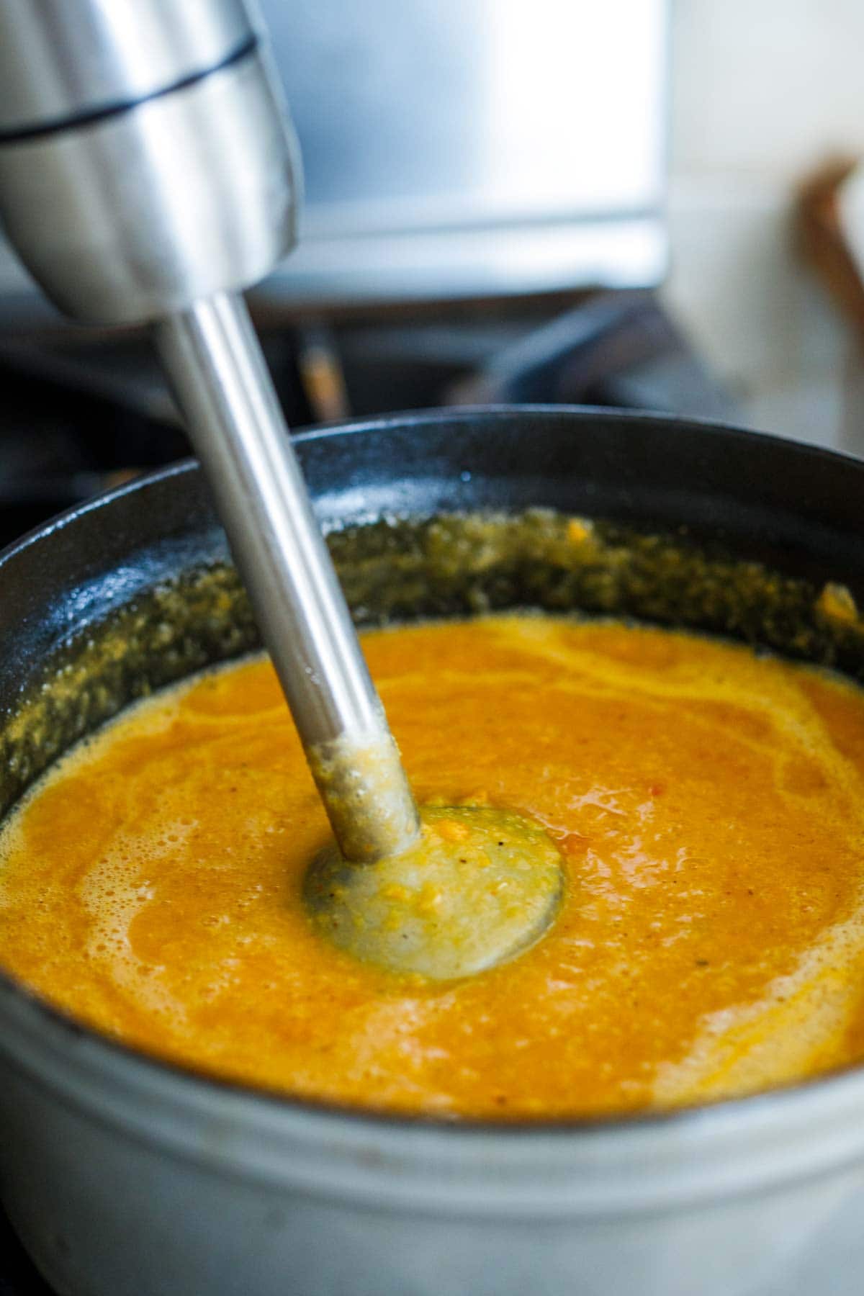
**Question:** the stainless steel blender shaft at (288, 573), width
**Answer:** 1 in.

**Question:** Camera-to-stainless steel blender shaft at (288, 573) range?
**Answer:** 22 in.

